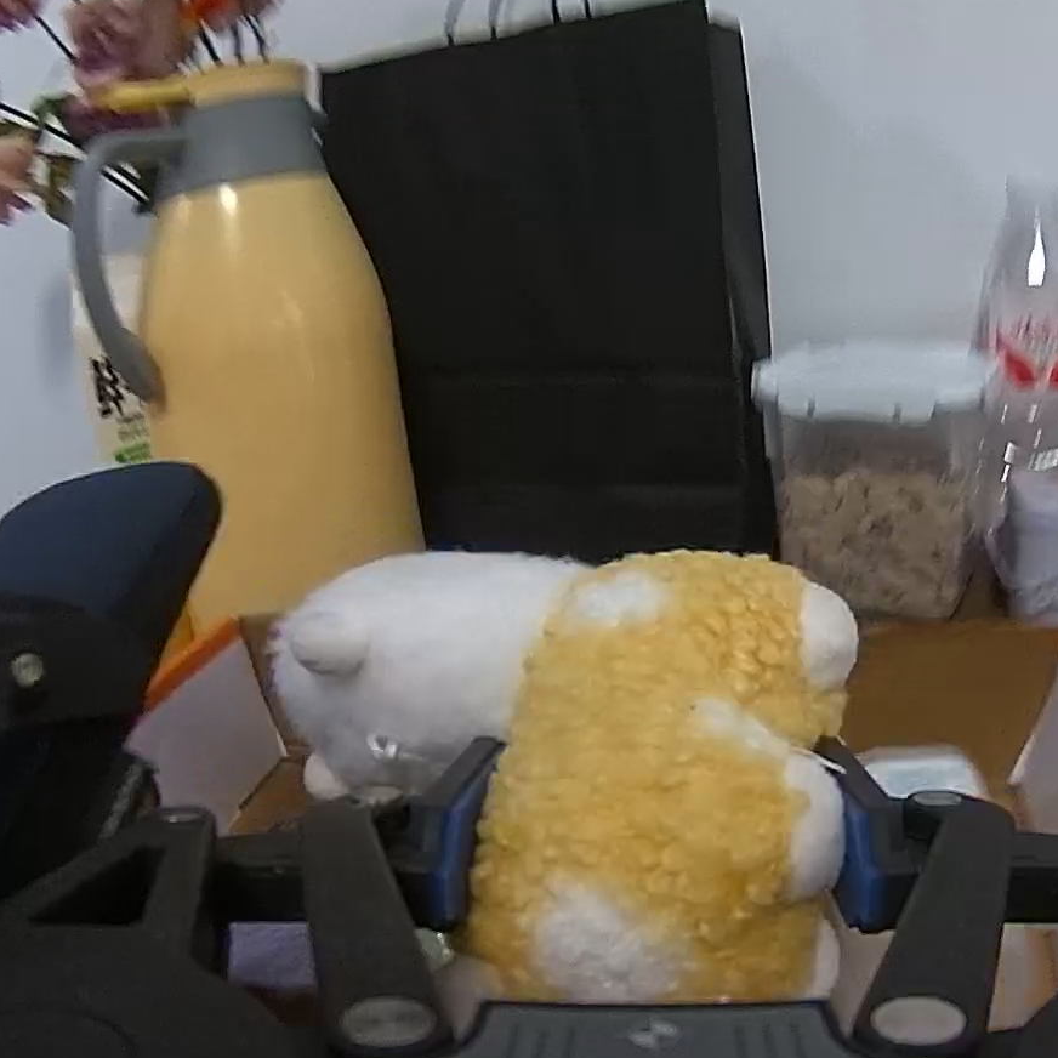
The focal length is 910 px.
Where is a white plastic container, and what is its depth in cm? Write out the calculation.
Pixel: (874, 431)
Opposite edges: (775, 478), (978, 480)
Apparent size = √((978 − 775)² + (480 − 478)²) = 203 px
Real size ≈ 10.4 cm
Depth = focal length × real size / apparent size = 910 × 10.4 / 203 = 46.6 cm
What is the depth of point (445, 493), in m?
0.534
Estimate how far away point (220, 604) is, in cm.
42.2
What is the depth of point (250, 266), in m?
0.379
